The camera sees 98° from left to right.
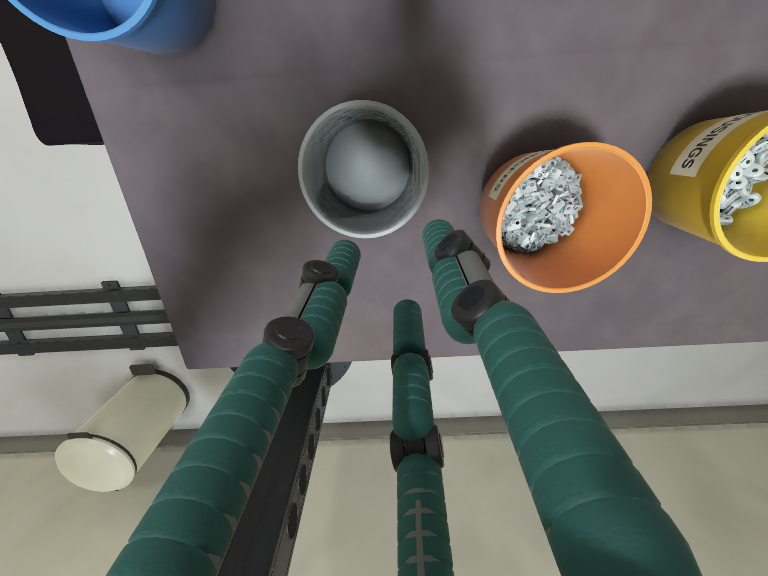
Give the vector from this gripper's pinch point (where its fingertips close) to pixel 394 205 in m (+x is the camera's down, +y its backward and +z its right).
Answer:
(-0.086, -0.200, 0.005)

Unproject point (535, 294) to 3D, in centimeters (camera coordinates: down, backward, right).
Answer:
(0.8, -42.6, 19.3)

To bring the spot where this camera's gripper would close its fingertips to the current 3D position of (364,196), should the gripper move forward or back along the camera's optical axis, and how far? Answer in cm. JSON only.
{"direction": "forward", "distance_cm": 21.0}

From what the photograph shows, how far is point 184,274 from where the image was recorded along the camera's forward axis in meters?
0.418

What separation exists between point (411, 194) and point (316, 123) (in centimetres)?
10.9

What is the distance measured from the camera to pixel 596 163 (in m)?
0.309

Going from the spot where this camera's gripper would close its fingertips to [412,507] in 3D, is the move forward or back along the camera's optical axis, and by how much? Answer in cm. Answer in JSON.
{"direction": "back", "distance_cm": 6.4}

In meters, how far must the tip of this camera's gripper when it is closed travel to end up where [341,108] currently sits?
0.185

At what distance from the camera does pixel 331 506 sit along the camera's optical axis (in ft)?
3.847

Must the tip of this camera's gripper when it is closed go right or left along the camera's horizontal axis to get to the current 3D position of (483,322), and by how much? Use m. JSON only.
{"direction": "right", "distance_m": 0.018}

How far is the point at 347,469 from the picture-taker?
4.270 feet

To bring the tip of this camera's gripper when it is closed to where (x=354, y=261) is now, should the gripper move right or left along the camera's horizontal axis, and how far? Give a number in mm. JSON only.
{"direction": "left", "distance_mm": 20}

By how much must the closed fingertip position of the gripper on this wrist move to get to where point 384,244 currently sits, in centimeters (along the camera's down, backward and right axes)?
(-4.8, -23.4, -0.6)

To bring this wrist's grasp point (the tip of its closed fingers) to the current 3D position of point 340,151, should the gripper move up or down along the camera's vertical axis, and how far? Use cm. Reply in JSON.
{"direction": "up", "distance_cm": 14.1}

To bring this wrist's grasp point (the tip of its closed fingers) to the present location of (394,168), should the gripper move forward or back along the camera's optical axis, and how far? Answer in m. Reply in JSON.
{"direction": "forward", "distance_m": 0.198}

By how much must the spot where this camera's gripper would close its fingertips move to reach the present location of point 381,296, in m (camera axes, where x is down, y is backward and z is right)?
(0.015, -0.262, -0.010)

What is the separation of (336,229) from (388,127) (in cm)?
12.5

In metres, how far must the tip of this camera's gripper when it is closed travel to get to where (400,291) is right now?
0.259

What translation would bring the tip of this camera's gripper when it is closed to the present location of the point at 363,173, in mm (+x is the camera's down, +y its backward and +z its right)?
(-121, -200, -29)

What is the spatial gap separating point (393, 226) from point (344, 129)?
0.123 meters
